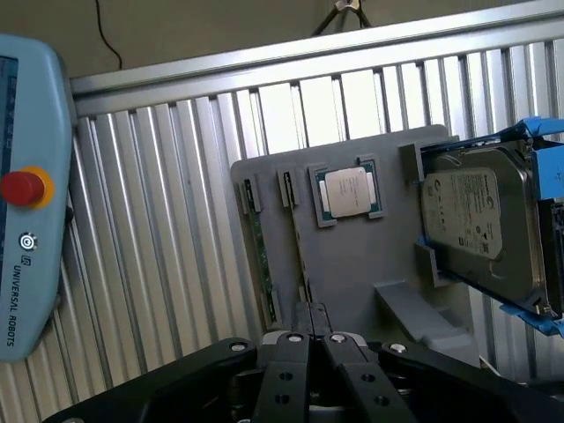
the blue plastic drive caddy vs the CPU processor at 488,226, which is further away The blue plastic drive caddy is farther.
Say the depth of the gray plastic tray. Its depth is about 34 centimeters.
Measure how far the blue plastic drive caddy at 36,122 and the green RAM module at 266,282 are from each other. Estimated: 24 centimeters.
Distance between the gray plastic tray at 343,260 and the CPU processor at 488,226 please I'd say 14 centimeters.
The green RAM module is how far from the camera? Close to 32 centimeters.
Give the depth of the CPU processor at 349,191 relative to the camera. 32 centimeters or so.
